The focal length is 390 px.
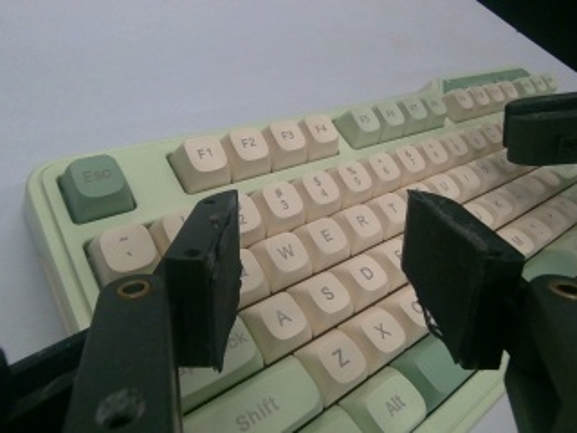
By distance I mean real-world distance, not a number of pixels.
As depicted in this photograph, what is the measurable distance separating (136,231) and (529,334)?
10.1 cm

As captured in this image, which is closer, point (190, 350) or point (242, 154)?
point (190, 350)

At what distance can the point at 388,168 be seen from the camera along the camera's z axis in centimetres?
17.5

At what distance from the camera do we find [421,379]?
0.123m

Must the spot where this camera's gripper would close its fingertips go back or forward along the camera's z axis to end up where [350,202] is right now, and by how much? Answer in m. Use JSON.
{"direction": "forward", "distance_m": 0.051}

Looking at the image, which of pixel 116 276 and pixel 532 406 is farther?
pixel 116 276

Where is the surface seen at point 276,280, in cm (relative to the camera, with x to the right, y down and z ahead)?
(-0.4, 2.1, 12.8)

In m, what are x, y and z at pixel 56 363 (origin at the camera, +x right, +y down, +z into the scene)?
(-0.038, 0.024, 0.063)

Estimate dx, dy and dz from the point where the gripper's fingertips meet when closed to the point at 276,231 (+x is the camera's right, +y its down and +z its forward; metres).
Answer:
(-0.013, 0.003, 0.029)

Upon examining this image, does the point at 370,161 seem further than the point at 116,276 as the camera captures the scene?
Yes

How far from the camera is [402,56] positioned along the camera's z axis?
1.121 ft

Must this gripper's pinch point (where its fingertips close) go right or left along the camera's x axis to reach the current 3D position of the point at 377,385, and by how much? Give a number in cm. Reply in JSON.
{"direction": "right", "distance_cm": 1.8}

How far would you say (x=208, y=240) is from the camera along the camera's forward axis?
2.95 inches

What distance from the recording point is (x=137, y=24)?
25.0 centimetres

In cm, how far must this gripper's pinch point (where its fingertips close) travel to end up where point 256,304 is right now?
3.3

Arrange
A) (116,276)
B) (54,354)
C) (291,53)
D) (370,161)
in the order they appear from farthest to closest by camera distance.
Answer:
(291,53)
(370,161)
(116,276)
(54,354)

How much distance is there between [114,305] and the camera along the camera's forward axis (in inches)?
2.50

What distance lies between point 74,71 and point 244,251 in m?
0.153

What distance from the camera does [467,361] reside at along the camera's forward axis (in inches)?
2.98

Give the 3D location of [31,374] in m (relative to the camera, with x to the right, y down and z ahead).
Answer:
(-0.040, 0.025, 0.060)

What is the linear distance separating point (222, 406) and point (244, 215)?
60 mm

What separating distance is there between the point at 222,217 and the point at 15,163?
12.7 cm

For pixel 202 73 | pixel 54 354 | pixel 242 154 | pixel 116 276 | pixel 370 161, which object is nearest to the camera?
pixel 54 354

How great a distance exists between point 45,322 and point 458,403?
13.8cm

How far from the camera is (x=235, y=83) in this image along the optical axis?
0.241 metres

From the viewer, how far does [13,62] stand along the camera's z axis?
0.196m

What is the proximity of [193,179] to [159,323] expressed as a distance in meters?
0.086
